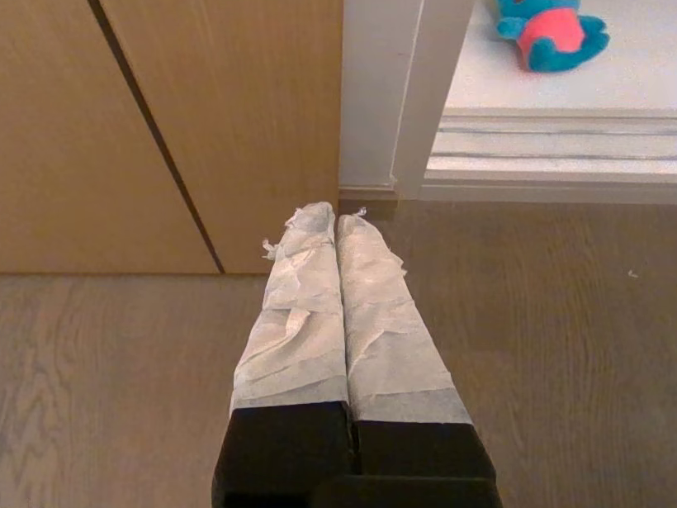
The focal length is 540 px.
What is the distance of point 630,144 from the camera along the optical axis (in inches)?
29.66

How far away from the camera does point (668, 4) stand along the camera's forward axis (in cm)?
84.0

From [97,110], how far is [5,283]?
45.7cm

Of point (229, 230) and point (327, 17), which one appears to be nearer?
point (327, 17)

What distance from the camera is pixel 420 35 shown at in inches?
19.84

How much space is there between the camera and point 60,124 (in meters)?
0.41

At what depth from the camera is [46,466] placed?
631 millimetres

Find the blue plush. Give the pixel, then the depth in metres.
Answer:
(546, 22), 0.737 metres

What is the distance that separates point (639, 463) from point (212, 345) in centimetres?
52.6

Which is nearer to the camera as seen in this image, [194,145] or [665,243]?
[194,145]

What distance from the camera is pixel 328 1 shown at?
0.32 meters

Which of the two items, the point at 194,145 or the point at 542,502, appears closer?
the point at 194,145

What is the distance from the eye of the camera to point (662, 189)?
2.540ft

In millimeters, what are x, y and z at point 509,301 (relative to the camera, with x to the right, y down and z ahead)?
(221, 61, 734)

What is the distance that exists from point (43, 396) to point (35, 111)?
16.75 inches

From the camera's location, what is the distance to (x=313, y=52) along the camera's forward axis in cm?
35.7

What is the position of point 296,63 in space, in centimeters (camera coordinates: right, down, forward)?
(-3.0, -13.1, 36.6)

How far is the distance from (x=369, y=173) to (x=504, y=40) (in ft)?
1.00
